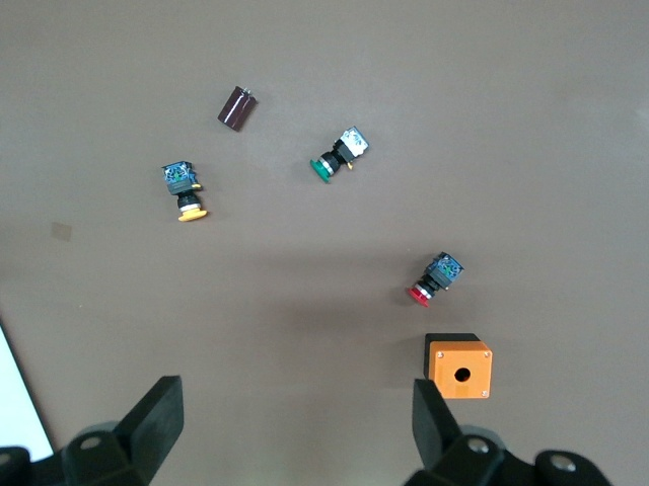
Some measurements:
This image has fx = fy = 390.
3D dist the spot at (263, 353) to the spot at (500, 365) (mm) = 364
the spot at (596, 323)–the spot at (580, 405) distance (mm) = 135
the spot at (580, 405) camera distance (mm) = 607
